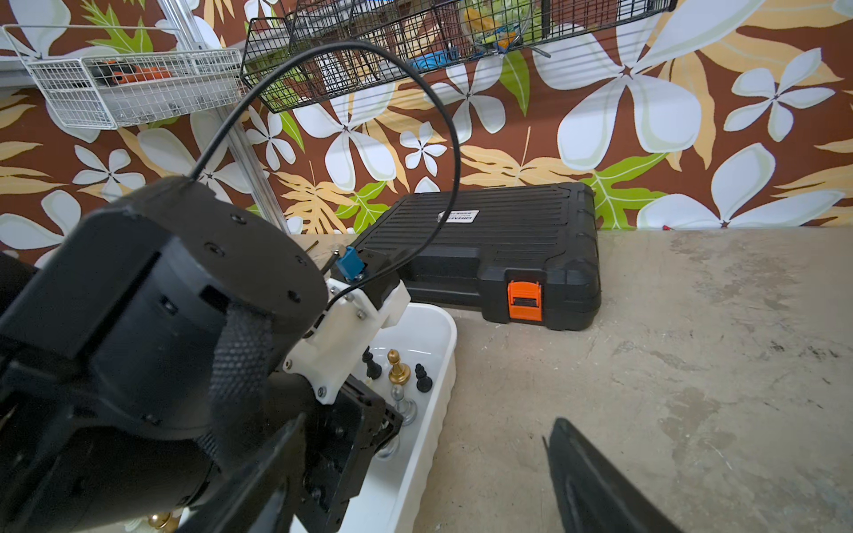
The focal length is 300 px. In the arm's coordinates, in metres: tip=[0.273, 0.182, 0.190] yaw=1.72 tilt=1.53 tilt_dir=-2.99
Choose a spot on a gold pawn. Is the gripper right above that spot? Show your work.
Gold pawn: at (401, 372)
Going straight down, the gripper lands: below the picture
Gap right in the picture ≈ -0.062 m
Gap up in the picture ≈ 0.178 m
Picture right, in the arm's axes = (cos(yaw), sin(yaw)) = (cos(1.72), sin(1.72)) = (-0.149, 0.989)
Picture up, in the arm's axes = (-sin(yaw), cos(yaw)) = (-0.989, -0.149)
Move = gap right × picture right + gap up × picture up = -0.062 × (-0.149, 0.989) + 0.178 × (-0.989, -0.149) = (-0.167, -0.088) m
Goal = tip + move = (0.273, 0.182) + (-0.167, -0.088) = (0.106, 0.094) m
Distance to move = √((-0.167)² + (-0.088)²) = 0.189 m
Lined up (within 0.02 m)? 0.189 ≥ 0.02, so no
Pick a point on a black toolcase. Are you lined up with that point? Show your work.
Black toolcase: at (511, 260)
Going straight down, the gripper lands: below the picture
Gap right in the picture ≈ 0.081 m
Gap up in the picture ≈ 0.252 m
Picture right, in the arm's axes = (cos(yaw), sin(yaw)) = (cos(1.72), sin(1.72)) = (-0.149, 0.989)
Picture up, in the arm's axes = (-sin(yaw), cos(yaw)) = (-0.989, -0.149)
Move = gap right × picture right + gap up × picture up = 0.081 × (-0.149, 0.989) + 0.252 × (-0.989, -0.149) = (-0.261, 0.043) m
Goal = tip + move = (0.273, 0.182) + (-0.261, 0.043) = (0.012, 0.225) m
Distance to move = √((-0.261)² + 0.043²) = 0.265 m
Lined up (within 0.02 m)? 0.265 ≥ 0.02, so no
